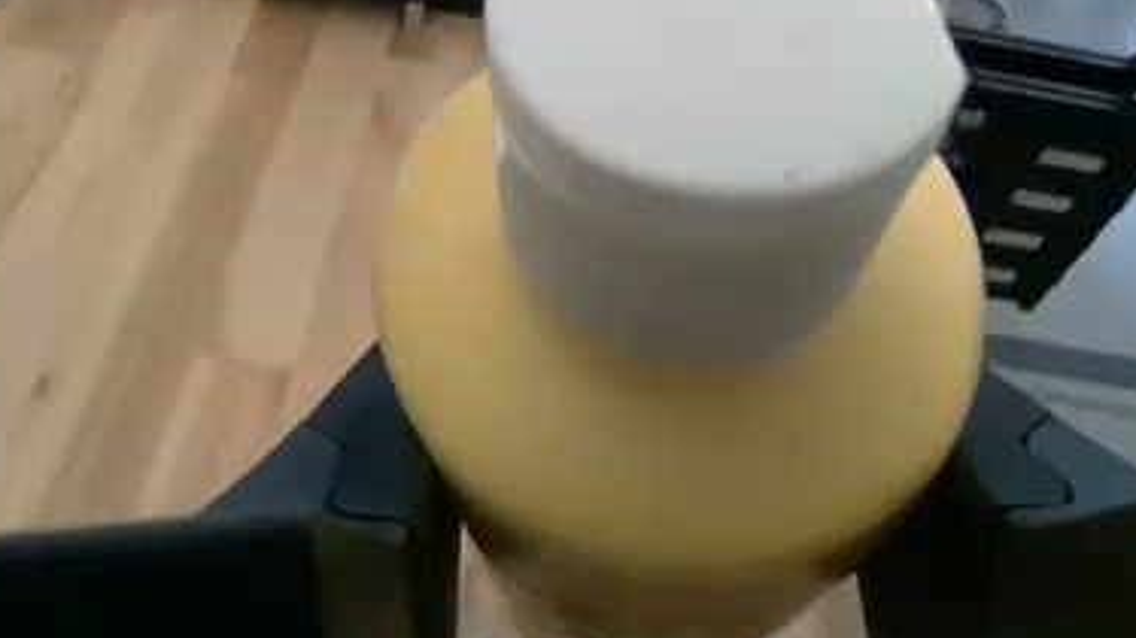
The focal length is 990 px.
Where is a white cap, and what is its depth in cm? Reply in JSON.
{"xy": [727, 68], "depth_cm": 5.3}
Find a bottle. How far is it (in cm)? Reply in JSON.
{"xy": [684, 287], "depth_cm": 5.7}
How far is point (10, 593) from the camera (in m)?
0.035
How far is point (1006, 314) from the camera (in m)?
1.803
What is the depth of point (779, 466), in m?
0.066
